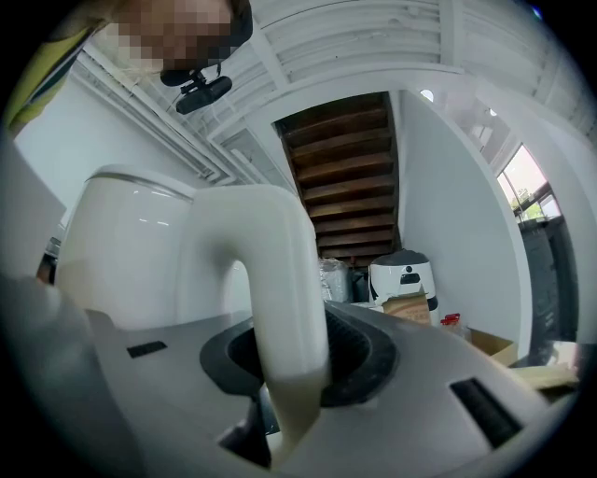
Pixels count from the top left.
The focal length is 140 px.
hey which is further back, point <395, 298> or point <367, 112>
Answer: point <367, 112>
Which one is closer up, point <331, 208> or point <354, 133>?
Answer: point <354, 133>
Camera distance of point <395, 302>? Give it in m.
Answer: roughly 0.78 m
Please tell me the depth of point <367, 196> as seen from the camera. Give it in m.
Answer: roughly 1.77 m
